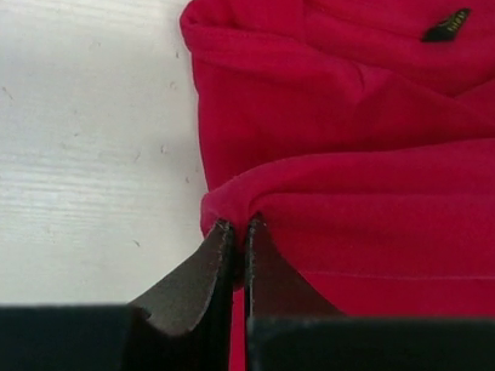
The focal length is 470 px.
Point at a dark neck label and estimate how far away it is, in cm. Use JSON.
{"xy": [444, 30], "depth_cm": 21.9}
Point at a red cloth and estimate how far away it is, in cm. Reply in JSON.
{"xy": [460, 176], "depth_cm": 16.4}
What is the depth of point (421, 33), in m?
0.222
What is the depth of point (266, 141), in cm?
21.6
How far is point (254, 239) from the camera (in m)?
0.118
